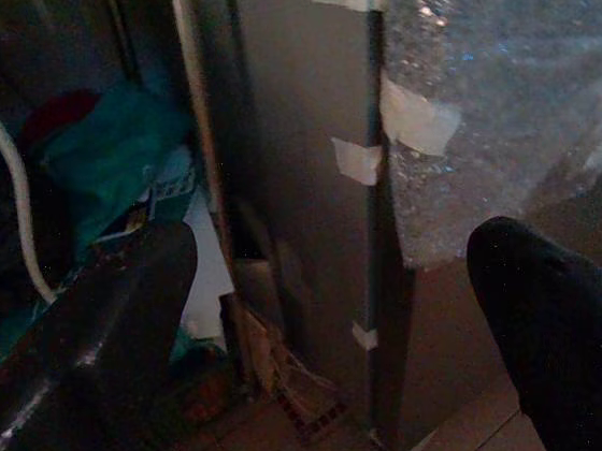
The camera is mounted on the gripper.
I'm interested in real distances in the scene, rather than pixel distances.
How far from pixel (298,112) is pixel (297,314)? Tell me briefly.
I'd say 41 centimetres.

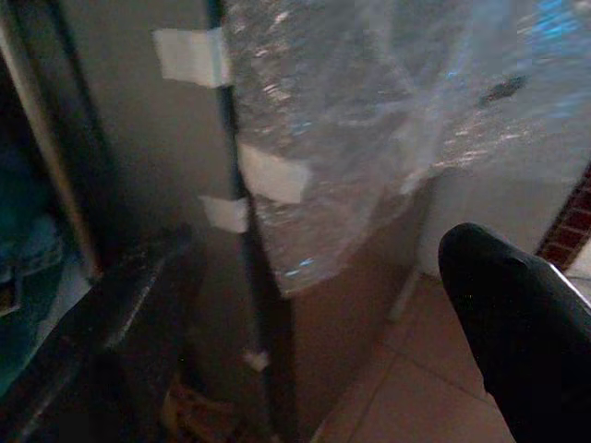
How far from pixel (254,118) is pixel (82,274)? Tell me briefly.
I'd say 35 centimetres.

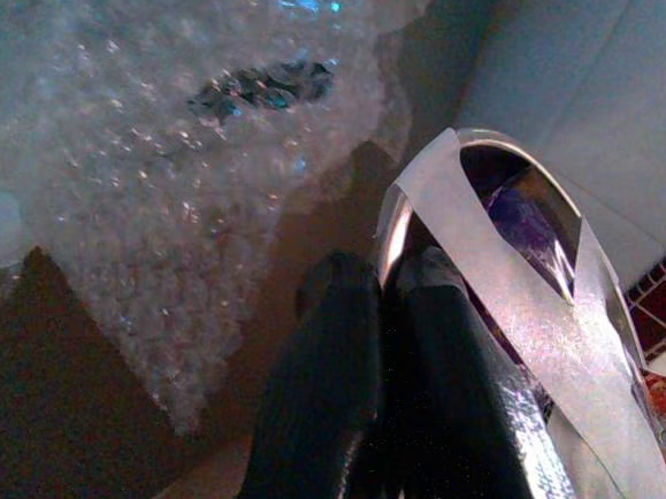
How far from pixel (573,20) is pixel (487,277)? Tell me briefly.
I'd say 40 centimetres.

